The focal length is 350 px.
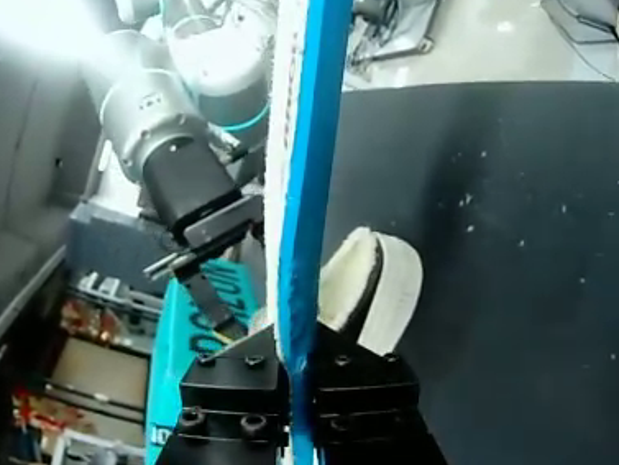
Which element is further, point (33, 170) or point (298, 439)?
point (33, 170)

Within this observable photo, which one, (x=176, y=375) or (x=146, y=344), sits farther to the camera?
(x=146, y=344)

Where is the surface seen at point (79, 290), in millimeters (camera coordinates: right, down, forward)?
(-2674, 734, 3390)

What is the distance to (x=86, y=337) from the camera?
332.7 centimetres

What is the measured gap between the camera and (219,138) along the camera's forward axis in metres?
0.327

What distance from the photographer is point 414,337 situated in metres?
0.261

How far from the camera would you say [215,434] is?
0.067 metres

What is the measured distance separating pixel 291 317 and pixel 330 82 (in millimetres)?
51

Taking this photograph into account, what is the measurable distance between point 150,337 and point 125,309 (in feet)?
1.452

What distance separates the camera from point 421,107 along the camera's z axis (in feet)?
1.099

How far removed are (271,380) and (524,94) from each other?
0.257m

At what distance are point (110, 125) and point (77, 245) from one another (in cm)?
174.1

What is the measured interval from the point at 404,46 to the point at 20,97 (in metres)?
3.928

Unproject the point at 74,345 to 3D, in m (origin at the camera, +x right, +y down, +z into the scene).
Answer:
(-2.747, 1.414, 3.272)

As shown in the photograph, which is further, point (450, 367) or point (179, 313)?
point (179, 313)

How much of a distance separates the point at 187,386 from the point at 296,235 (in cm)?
4.5

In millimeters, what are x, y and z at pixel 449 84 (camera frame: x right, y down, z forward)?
(139, -142, 300)

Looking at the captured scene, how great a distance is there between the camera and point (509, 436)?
155mm

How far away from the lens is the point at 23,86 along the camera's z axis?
2.628 m

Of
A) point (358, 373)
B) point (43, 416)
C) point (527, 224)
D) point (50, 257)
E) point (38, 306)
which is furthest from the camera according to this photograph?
point (50, 257)

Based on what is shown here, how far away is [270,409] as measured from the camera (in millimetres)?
73

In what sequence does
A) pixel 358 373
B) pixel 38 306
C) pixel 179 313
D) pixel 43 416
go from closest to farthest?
1. pixel 358 373
2. pixel 179 313
3. pixel 43 416
4. pixel 38 306

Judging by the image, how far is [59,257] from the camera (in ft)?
13.908
